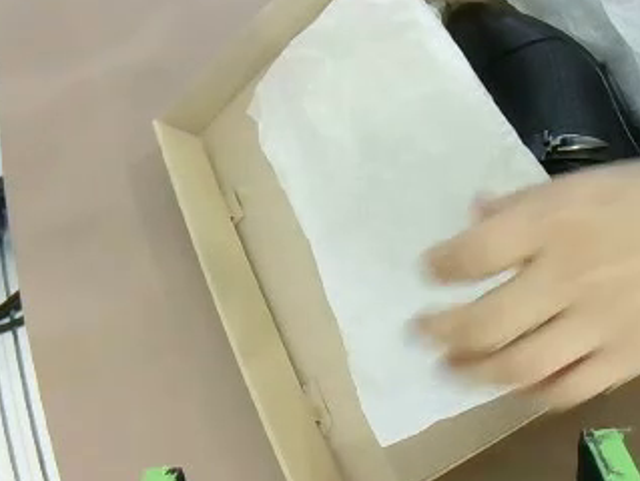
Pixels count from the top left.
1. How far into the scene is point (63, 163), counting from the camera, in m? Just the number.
0.605
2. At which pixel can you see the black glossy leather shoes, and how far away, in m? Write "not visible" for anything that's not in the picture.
(548, 87), 0.446 metres
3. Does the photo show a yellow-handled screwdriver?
No
